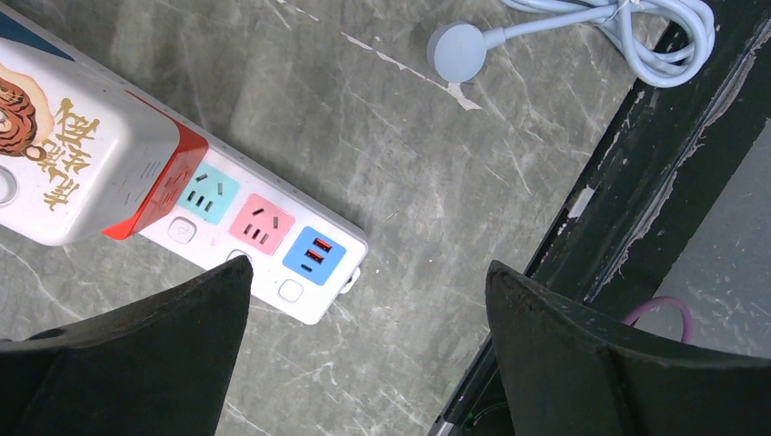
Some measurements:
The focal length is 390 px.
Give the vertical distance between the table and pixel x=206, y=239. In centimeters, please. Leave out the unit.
3
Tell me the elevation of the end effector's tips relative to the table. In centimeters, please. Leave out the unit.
16
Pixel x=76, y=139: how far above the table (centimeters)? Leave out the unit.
15
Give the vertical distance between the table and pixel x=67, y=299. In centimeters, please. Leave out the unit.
0
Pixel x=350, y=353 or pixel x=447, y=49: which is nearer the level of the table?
pixel x=350, y=353
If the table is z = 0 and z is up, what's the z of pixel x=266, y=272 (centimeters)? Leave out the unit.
3
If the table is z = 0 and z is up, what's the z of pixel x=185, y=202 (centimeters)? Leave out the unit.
3
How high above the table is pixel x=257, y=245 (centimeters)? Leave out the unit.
3
